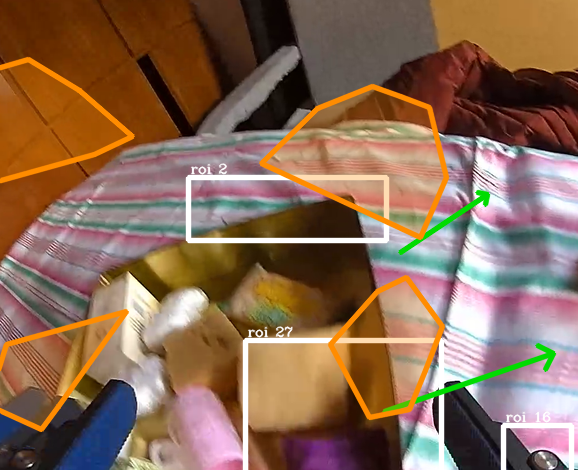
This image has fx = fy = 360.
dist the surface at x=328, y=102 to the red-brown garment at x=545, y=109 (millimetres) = 681
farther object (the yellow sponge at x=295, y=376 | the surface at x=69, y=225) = surface at x=69, y=225
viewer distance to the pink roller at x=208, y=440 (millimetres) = 189
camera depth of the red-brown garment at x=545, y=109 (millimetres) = 353
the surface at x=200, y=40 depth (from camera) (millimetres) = 1209
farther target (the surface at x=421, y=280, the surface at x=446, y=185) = surface at x=446, y=185
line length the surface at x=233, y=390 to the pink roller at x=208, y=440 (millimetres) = 48
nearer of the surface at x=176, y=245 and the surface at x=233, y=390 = surface at x=233, y=390
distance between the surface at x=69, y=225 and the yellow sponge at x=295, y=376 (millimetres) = 620
